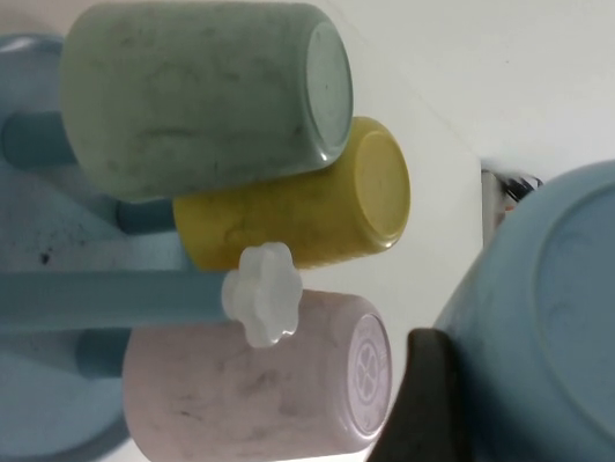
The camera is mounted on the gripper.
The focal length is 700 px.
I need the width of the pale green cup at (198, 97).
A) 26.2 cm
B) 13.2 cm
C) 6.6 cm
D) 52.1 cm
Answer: C)
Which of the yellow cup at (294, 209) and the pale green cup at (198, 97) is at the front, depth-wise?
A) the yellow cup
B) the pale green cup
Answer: B)
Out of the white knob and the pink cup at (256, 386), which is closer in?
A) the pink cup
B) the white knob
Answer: B)
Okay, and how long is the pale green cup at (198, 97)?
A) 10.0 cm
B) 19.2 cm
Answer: A)
